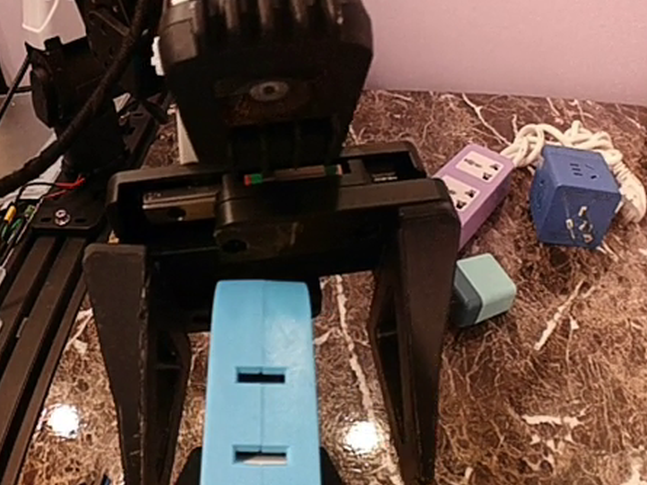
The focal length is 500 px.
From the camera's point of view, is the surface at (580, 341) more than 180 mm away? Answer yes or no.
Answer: Yes
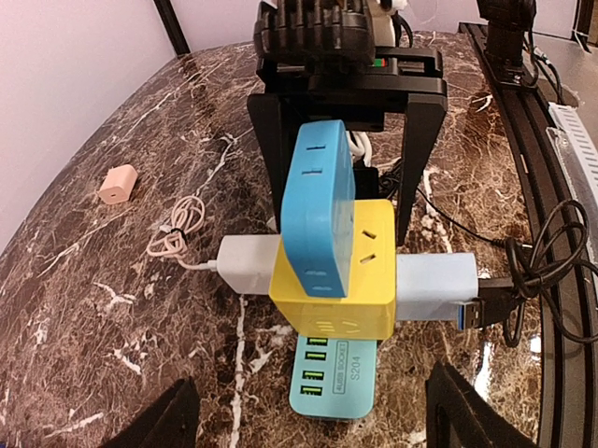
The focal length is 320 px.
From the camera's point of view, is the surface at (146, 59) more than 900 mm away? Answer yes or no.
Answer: No
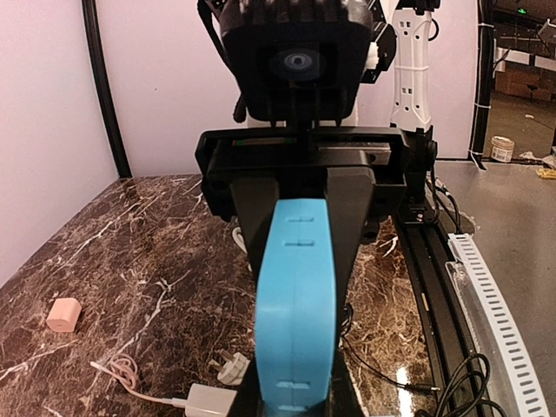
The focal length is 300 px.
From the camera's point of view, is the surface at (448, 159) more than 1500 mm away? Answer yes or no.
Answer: No
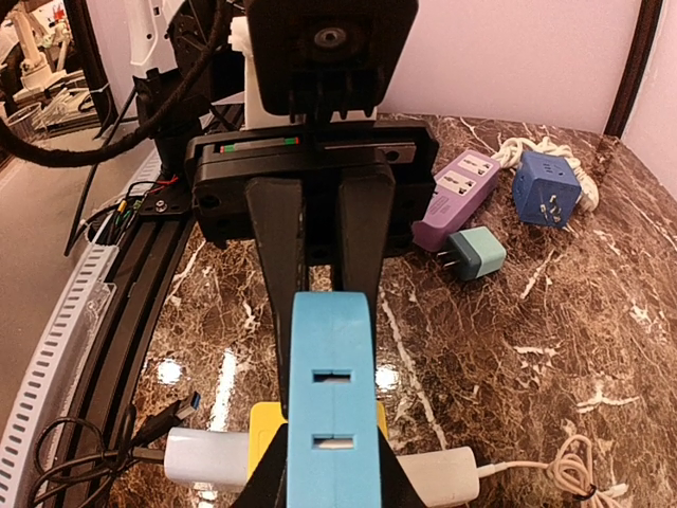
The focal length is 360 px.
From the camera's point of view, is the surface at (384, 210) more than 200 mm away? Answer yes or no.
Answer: No
